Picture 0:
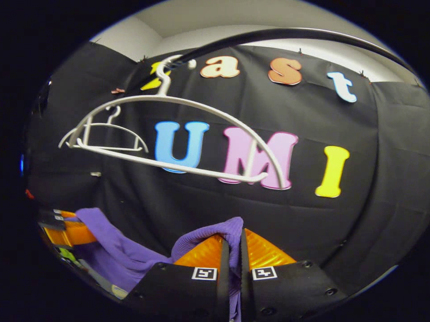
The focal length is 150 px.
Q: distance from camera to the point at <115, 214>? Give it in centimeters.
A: 72.0 cm
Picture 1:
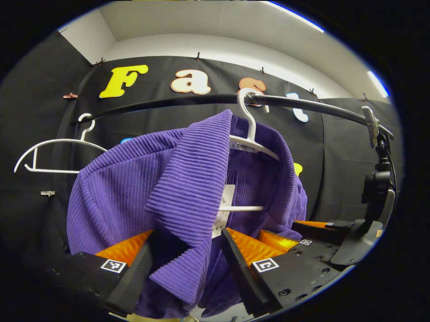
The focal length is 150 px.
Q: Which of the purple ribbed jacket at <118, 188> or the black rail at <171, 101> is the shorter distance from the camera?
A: The purple ribbed jacket
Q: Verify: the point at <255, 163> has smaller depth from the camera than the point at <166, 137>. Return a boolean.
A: False
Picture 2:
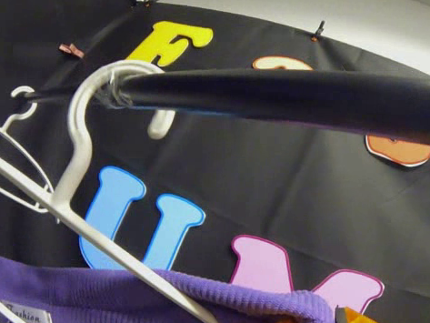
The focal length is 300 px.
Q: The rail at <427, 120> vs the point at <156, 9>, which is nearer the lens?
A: The rail at <427, 120>
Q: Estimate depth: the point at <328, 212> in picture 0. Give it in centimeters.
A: 50.2 cm
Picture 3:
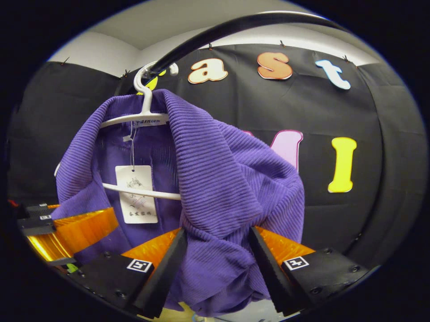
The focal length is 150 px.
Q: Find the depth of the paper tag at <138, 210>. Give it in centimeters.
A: 15.5 cm
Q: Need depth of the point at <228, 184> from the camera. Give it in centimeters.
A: 11.1 cm
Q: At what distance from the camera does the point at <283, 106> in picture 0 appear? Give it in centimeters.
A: 58.5 cm
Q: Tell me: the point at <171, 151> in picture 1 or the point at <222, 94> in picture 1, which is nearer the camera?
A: The point at <171, 151> in picture 1
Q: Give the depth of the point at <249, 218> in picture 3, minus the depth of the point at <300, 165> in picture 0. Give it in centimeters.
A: -44.1 cm
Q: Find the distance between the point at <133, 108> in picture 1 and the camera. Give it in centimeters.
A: 22.0 cm
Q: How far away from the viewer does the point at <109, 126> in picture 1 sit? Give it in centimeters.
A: 59.5 cm
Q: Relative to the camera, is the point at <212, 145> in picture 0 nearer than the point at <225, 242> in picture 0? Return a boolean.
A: False
